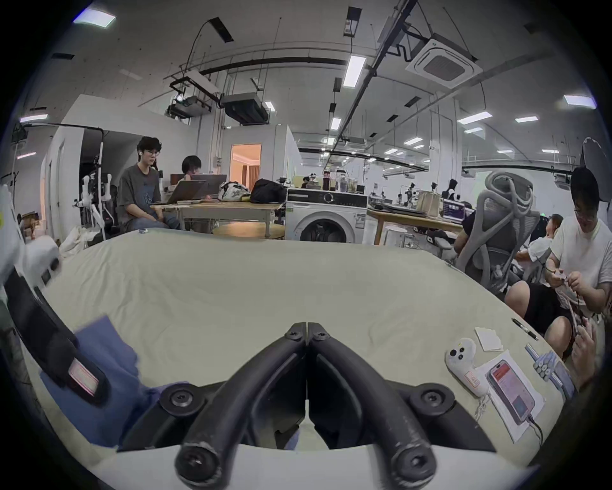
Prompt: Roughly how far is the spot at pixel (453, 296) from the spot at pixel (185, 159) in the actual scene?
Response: approx. 2.19 metres

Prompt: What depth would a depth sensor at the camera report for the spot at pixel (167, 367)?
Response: approx. 0.19 metres

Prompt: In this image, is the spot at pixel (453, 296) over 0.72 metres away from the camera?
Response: no

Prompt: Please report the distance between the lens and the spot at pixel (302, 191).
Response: approx. 1.23 metres

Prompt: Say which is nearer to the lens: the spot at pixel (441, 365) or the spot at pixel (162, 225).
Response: the spot at pixel (441, 365)

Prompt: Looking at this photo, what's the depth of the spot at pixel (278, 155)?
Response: approx. 5.59 metres

